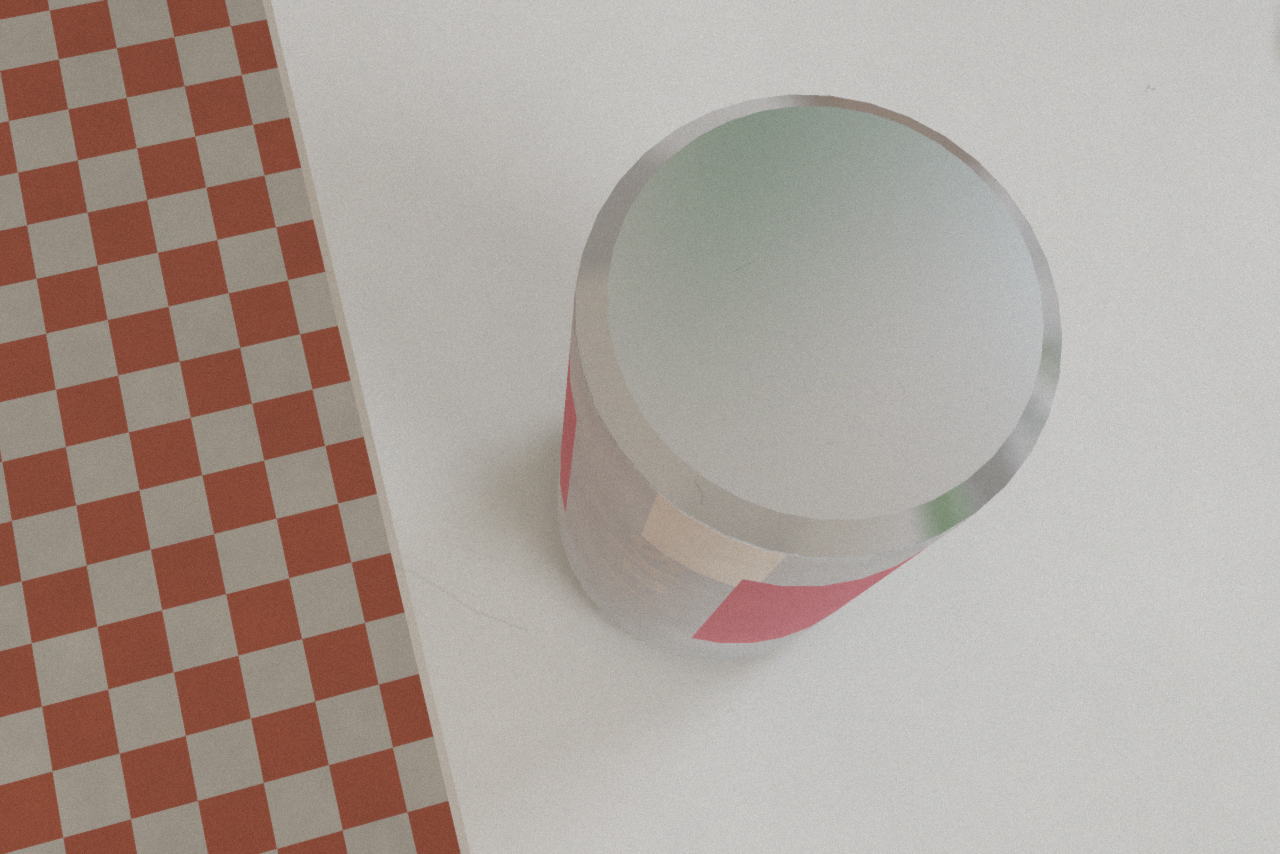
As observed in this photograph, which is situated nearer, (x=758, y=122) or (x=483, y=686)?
(x=758, y=122)

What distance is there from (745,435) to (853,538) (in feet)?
0.062

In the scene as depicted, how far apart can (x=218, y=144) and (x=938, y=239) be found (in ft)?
3.778

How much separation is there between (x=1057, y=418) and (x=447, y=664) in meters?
0.145

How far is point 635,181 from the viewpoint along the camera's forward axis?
0.186 meters

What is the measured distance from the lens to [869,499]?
0.174 metres

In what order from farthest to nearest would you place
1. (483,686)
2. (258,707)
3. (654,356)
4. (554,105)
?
(258,707) → (554,105) → (483,686) → (654,356)

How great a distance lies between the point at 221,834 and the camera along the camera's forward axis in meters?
1.074

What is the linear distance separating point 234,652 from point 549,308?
886 mm

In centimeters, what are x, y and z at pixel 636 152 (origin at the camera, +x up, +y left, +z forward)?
(6.4, 0.1, 32.0)

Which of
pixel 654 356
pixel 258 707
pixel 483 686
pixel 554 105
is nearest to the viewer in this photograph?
pixel 654 356

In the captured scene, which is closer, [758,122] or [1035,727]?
[758,122]

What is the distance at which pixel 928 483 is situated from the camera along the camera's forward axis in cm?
17.5

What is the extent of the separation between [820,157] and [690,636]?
0.339 feet

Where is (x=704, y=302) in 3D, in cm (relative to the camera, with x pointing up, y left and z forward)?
(1.6, -0.8, 18.0)

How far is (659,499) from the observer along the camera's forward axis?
0.589 feet

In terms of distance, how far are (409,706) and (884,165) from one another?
3.232 feet

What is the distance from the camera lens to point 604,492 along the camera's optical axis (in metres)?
0.204

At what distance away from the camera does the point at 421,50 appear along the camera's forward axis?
0.323 meters

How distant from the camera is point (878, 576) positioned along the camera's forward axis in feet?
0.673

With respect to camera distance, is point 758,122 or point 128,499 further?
point 128,499

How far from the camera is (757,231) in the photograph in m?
0.183

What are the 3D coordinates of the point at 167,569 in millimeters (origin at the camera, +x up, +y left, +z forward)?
(-116, 385, 1127)
